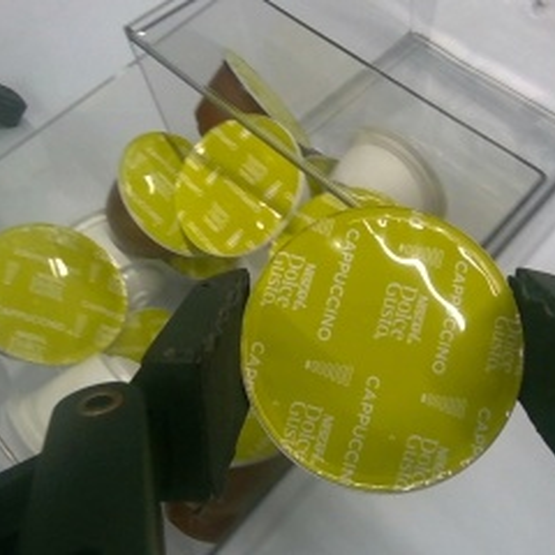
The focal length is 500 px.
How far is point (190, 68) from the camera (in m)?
0.196
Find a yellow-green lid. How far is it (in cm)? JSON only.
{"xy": [382, 324], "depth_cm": 8.6}
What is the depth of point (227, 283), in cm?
9.3
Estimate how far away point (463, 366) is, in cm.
8.5
